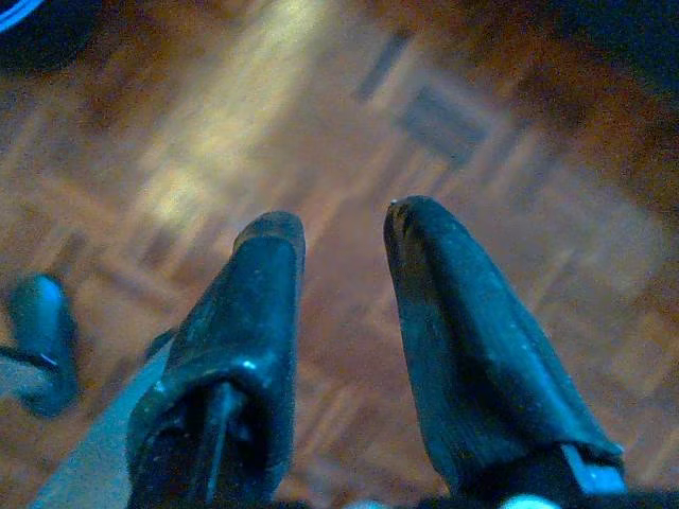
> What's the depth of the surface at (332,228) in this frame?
approx. 25.6 inches
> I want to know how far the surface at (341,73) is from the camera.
approx. 24.1 inches
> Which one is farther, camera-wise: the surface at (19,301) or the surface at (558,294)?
the surface at (558,294)
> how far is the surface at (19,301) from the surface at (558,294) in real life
approx. 34.5 inches
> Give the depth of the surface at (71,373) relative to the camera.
approx. 25.7 inches
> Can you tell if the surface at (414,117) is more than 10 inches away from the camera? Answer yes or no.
yes
